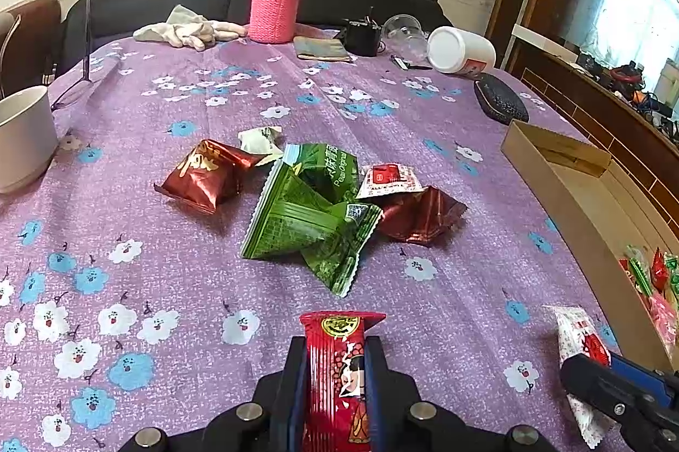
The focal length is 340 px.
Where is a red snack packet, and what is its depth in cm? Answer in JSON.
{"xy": [336, 449], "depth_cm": 9.5}
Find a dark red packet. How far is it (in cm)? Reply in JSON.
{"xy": [414, 218], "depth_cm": 19.4}
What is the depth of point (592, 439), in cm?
10.8
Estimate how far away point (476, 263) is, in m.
0.200
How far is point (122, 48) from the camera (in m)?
0.411
